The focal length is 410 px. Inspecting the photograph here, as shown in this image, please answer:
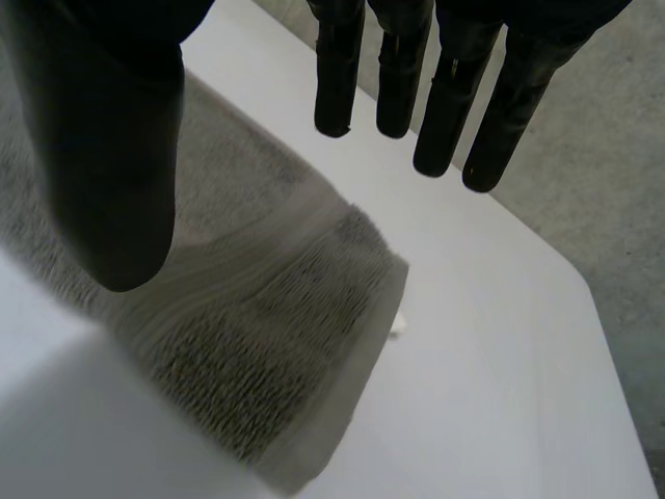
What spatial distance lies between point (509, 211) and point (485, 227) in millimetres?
155

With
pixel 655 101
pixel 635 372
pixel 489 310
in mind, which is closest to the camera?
pixel 489 310

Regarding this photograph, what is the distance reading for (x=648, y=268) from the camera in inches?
24.44

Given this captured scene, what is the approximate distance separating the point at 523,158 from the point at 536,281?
221 mm

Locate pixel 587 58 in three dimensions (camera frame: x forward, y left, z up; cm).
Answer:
(54.7, -34.9, 25.3)

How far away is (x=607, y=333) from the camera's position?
68.1 cm

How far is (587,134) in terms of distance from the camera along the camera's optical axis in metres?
0.582

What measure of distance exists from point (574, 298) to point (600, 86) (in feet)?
0.958

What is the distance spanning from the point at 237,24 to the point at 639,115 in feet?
1.847

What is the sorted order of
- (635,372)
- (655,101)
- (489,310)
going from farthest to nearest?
1. (635,372)
2. (655,101)
3. (489,310)

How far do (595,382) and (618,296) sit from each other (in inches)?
12.46

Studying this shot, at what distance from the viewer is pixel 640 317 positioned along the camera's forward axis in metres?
0.653

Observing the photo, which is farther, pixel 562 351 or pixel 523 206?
pixel 523 206

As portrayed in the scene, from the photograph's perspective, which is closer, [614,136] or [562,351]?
[562,351]

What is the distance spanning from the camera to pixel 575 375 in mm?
392

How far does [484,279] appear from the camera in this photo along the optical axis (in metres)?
0.420

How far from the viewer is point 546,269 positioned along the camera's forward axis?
0.558m

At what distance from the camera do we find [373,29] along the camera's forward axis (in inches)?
24.88

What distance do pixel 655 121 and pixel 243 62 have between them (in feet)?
1.794

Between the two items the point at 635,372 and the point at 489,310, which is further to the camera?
the point at 635,372

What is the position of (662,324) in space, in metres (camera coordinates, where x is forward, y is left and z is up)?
(0.646, -0.531, -0.125)

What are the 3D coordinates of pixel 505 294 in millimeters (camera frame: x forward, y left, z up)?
(422, -183, -50)

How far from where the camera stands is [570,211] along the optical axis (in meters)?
0.631
